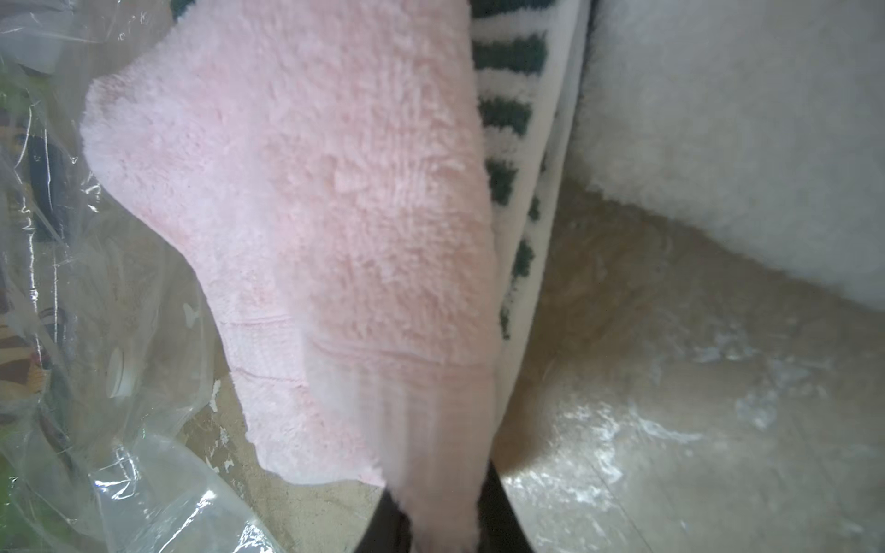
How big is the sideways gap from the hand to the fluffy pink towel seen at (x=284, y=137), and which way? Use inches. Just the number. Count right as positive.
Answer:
-1.2
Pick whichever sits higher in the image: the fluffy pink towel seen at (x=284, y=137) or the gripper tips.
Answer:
the fluffy pink towel seen at (x=284, y=137)
